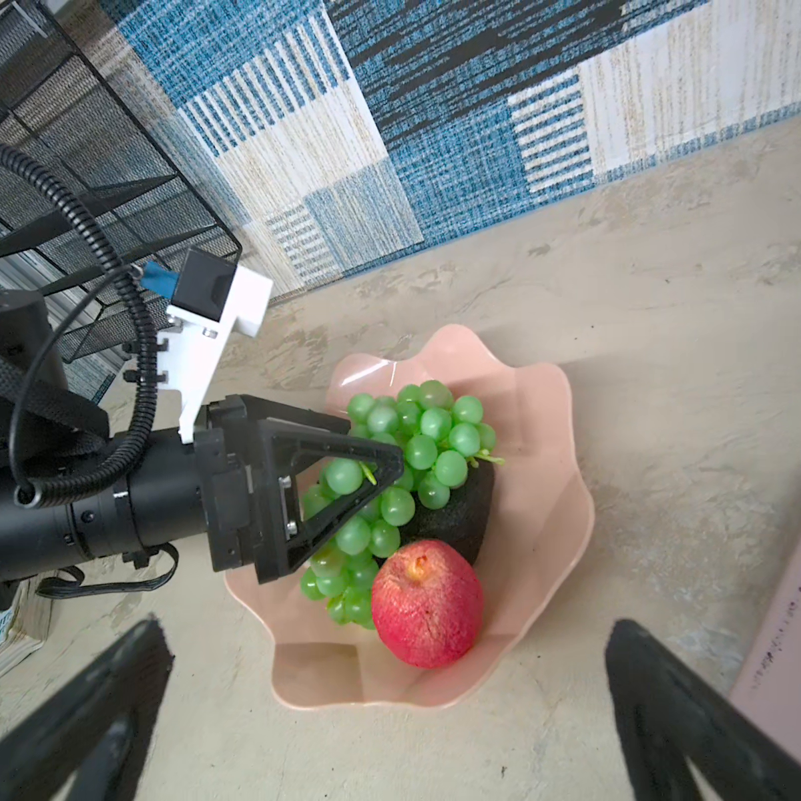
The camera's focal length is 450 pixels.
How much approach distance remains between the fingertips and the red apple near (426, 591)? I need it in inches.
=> Still 3.9 inches.
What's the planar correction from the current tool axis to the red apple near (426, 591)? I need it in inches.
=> It's 0.9 inches right and 3.8 inches down.
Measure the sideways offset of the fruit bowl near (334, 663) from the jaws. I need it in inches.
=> Just about 1.1 inches left.
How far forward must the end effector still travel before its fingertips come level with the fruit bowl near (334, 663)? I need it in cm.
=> Still 10.9 centimetres.
